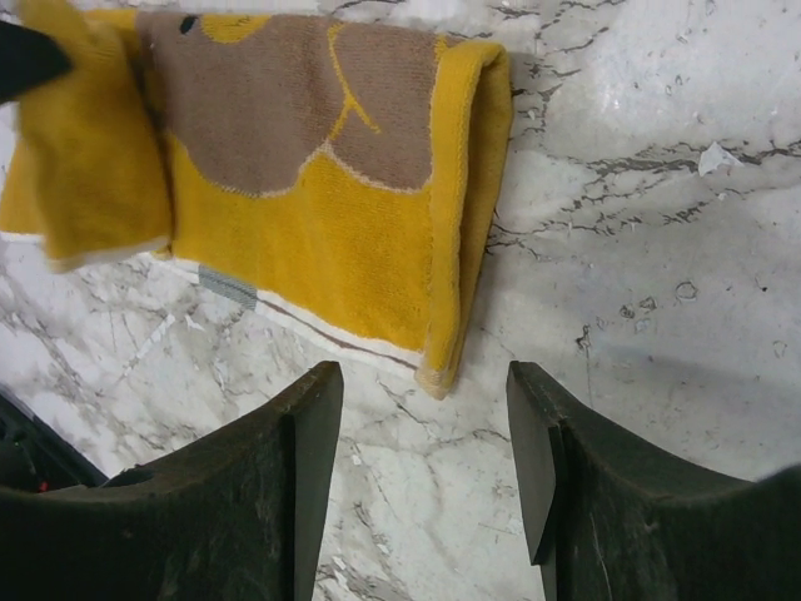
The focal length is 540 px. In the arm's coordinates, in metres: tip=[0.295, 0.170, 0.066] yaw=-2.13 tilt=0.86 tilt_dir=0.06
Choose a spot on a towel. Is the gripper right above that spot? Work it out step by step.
Towel: at (331, 122)
Spot straight below the gripper: (515, 329)
Error right in the image: about -0.074 m
Error up in the image: about 0.074 m
Image right, in the arm's axes = (cos(yaw), sin(yaw)) = (cos(-2.13), sin(-2.13)) = (-0.531, -0.848)
Image up, in the arm's axes = (-sin(yaw), cos(yaw)) = (0.848, -0.531)
Move = error right * image right + error up * image up = -0.074 * (-0.531, -0.848) + 0.074 * (0.848, -0.531) = (0.102, 0.023) m
New position = tip + move = (0.295, 0.170) + (0.102, 0.023) = (0.397, 0.193) m
Distance to move = sqrt(0.102^2 + 0.023^2) = 0.105 m
Lined up (within 0.02 m)? 0.105 >= 0.02, so no
